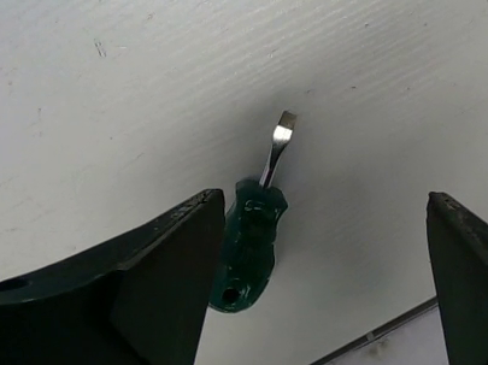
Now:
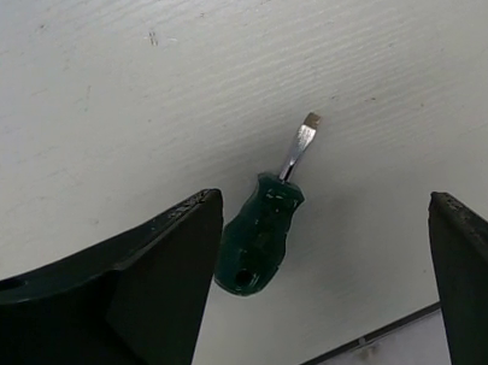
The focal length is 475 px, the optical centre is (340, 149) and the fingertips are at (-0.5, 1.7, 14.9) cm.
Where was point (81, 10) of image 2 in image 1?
[15, 26]
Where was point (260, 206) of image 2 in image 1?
[239, 221]
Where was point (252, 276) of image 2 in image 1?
[239, 293]
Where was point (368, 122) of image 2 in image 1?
[350, 112]
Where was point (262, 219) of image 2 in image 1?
[244, 233]
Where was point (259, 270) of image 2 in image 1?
[248, 285]
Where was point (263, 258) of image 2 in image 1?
[250, 273]
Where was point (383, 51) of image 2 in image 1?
[359, 33]
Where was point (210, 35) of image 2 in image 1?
[162, 38]
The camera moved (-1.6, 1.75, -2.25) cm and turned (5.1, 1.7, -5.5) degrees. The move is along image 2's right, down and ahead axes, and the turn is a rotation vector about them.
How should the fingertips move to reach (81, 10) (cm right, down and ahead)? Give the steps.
In image 1: (15, 26)
Lens distortion: small
Corrected for the turn = (15, 26) rotated by (-5.1, -1.7, 5.5) degrees = (13, 37)
Disparity in x = 13 − 81 = -68 px
Pixels from centre = 13 − 340 = -327 px
Depth = (focal length × move right − pixels from centre × move ahead) / disparity = (475 × (-1.6) − (-327) × (-2.25)) / (-68) = (-760 − 735.75) / (-68) = -1495.75 / (-68) = 22.0 cm
Right of the camera ≈ -12.1 cm
Down from the camera ≈ -6.5 cm
From the fingertips = (right, down, depth) − fingertips = (-12.1, -6.5, 22.0) − (-0.5, 1.7, 14.9) = (-11.6, -8.2, 7.1) cm
Would the fingertips close on that exact spot? no
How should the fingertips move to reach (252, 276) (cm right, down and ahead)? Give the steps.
In image 1: (239, 293)
Lens distortion: small
Corrected for the turn = (239, 293) rotated by (-5.1, -1.7, 5.5) degrees = (205, 330)
Disparity in y = 330 − 276 = 54 px
Pixels from centre = 330 − 149 = 181 px
Depth = (focal length × move down − pixels from centre × move ahead) / disparity = (475 × 1.75 − 181 × (-2.25)) / 54 = (831.25 − (-407.25)) / 54 = 1238.5 / 54 = 22.9 cm
Right of the camera = (x − centre x) × depth / focal length = (252 − 340) × 22.9 / 475 = -4.2 cm
Down from the camera = (y − centre y) × depth / focal length = (276 − 149) × 22.9 / 475 = 6.1 cm
From the fingertips = (right, down, depth) − fingertips = (-4.2, 6.1, 22.9) − (-0.5, 1.7, 14.9) = (-3.7, 4.4, 8.0) cm
Would the fingertips close on that exact spot? no
